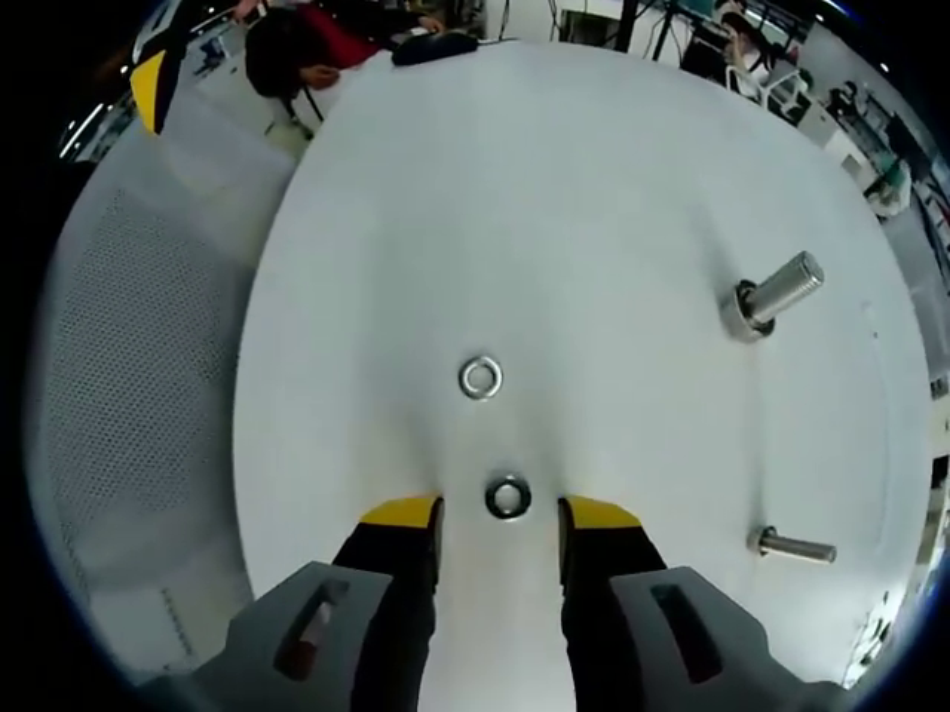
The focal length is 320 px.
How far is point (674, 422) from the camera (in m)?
0.125
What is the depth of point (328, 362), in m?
0.137
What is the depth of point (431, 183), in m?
0.167
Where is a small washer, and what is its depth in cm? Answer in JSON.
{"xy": [483, 362], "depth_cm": 13.5}
